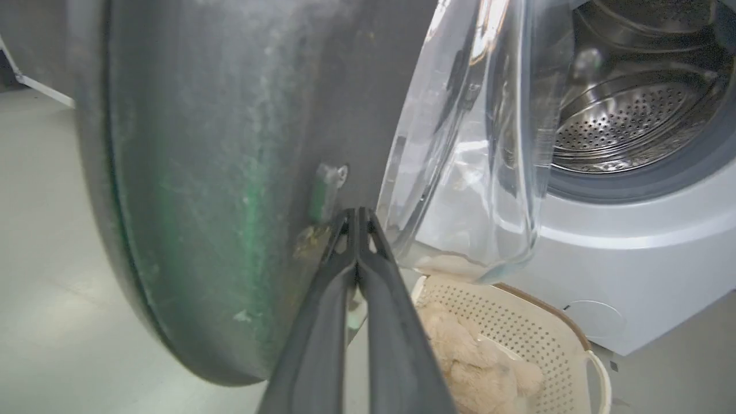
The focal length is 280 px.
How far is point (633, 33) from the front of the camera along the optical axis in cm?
54.3

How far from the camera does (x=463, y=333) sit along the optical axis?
0.458m

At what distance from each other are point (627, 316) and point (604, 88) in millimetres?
508

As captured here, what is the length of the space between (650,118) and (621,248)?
355 mm

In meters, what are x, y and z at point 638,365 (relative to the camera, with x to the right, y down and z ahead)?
(0.604, 0.365, 0.579)

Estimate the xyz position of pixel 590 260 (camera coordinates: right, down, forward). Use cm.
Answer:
(40.8, 11.0, 49.4)

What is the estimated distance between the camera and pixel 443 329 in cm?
47.1

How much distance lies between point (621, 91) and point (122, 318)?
1196 millimetres

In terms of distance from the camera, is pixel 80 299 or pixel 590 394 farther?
pixel 80 299

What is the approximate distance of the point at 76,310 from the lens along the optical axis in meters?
0.543

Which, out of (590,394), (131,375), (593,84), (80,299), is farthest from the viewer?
(593,84)

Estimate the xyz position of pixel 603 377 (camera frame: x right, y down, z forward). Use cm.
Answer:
(34.8, 25.9, 38.8)

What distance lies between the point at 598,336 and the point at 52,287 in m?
1.167

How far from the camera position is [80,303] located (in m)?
0.555

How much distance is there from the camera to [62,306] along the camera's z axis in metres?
0.543

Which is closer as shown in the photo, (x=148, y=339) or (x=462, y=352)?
(x=462, y=352)

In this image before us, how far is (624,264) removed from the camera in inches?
18.37

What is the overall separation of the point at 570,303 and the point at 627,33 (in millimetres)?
576

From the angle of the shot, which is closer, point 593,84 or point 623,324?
point 623,324

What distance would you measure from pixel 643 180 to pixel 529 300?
0.873 ft

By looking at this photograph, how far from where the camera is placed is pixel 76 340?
506mm

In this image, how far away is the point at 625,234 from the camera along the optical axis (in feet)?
1.495

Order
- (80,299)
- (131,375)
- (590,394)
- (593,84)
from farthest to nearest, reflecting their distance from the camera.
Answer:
(593,84) → (80,299) → (131,375) → (590,394)
